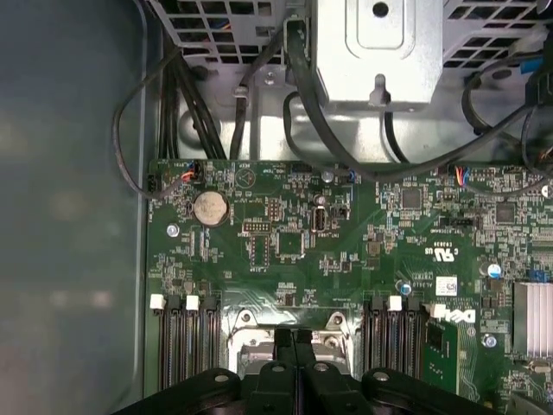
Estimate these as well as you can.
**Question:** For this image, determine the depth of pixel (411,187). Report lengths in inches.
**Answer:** 8.3 in.

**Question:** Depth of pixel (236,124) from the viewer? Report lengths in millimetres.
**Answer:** It's roughly 225 mm from the lens.

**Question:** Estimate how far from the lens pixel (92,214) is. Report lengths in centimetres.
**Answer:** It's roughly 15.5 cm from the lens.

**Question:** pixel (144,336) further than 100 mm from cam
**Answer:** yep

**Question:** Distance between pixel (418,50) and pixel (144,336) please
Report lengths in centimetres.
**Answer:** I get 20.9 cm.

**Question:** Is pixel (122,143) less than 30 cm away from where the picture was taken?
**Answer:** yep

